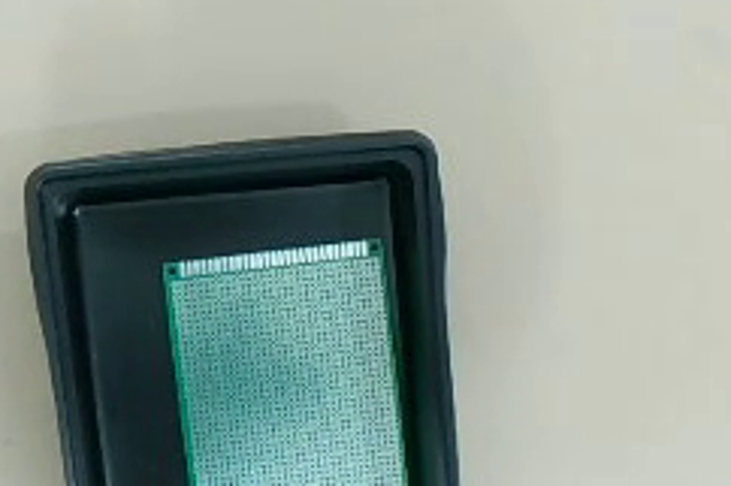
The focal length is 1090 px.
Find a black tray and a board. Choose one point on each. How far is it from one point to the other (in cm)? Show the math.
Black tray: at (67, 424), depth ≈ 35.9 cm
Board: at (294, 409), depth ≈ 39.4 cm
Offset across the image ≈ 7.7 cm
Depth offset = 39.4 - 35.9 = 3.5 cm
Total distance = sqrt(offset across the image^2 + depth offset^2) = sqrt(7.7^2 + 3.5^2) = 8.5 cm
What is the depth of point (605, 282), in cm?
40.3
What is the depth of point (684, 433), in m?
0.411
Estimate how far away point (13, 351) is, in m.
0.388
